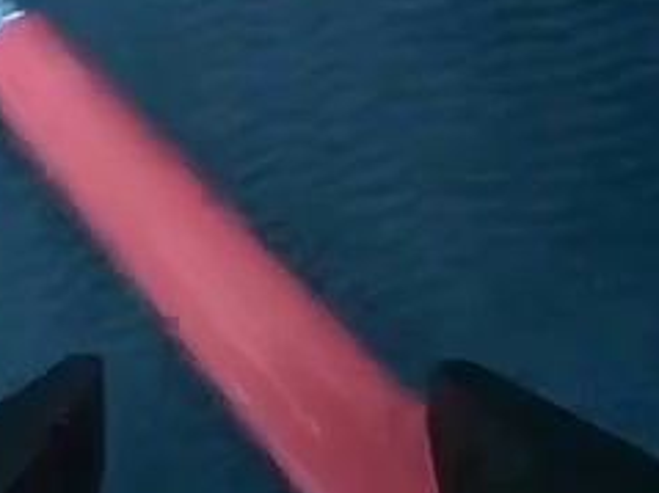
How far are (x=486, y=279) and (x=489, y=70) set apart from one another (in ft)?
0.102

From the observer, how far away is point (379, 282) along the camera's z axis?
0.130 m

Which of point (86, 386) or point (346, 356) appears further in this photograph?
point (346, 356)

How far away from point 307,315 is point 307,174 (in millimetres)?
22

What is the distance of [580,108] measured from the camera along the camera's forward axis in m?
0.135

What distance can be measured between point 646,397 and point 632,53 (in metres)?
0.049

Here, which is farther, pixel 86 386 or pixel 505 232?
pixel 505 232

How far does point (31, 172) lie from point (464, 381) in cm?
7.5

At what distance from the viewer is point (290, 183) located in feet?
0.437

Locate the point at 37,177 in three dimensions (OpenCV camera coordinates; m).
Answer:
(-0.046, -0.011, 0.134)

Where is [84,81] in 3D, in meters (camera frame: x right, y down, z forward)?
(-0.038, -0.025, 0.132)

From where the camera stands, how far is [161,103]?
0.136 meters

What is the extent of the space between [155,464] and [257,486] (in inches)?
0.59

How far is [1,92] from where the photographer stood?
13.2 centimetres

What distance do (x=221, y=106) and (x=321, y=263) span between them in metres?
0.029

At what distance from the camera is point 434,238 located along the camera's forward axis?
0.131m

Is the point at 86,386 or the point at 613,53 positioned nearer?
the point at 86,386

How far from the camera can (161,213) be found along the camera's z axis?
0.413 feet

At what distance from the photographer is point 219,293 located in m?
0.124

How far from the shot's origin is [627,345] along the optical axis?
0.129 meters

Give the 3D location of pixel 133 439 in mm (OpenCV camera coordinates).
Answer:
(-29, 28, 127)
